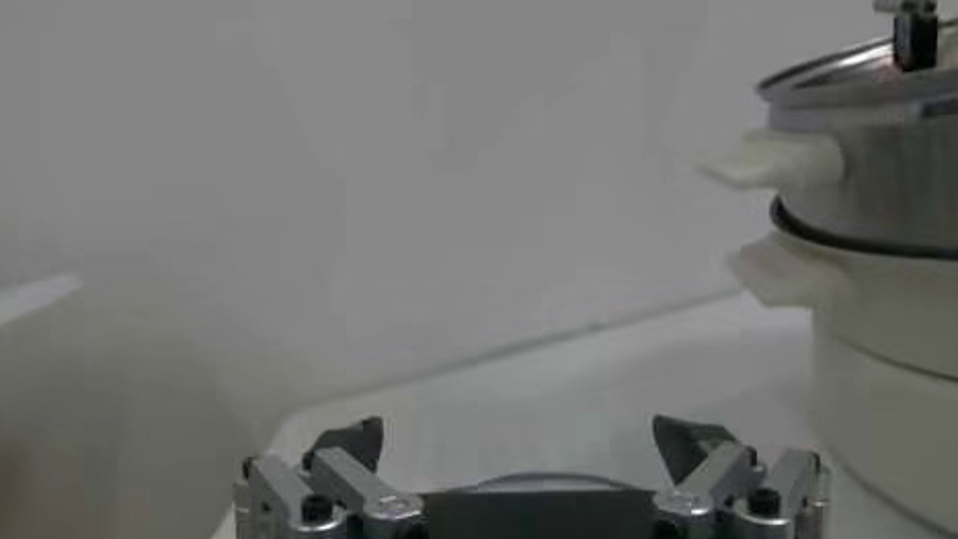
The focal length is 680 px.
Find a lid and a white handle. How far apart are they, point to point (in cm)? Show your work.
Lid: at (844, 91), depth ~ 27.3 cm
White handle: at (780, 160), depth ~ 29.7 cm
Difference across the image ~ 2.9 cm
Depth difference = 29.7 - 27.3 = 2.4 cm
Straight-line distance = sqrt(difference across the image**2 + depth difference**2) = sqrt(2.9**2 + 2.4**2) = 3.8 cm
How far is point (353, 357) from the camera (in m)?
0.702
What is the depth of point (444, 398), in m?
0.631
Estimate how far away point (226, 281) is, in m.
0.681
